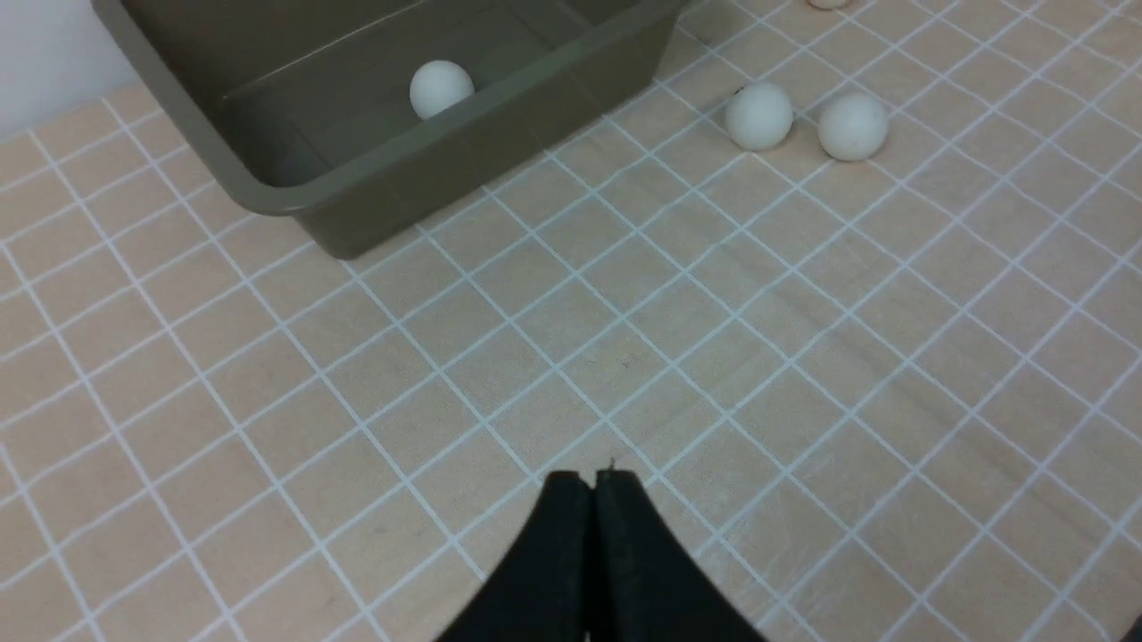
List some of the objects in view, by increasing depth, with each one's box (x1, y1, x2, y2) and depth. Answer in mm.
1. white ball: [818, 92, 889, 161], 475 mm
2. white ball: [725, 82, 794, 152], 477 mm
3. white ball: [410, 61, 475, 119], 486 mm
4. dark gray plastic bin: [92, 0, 683, 259], 522 mm

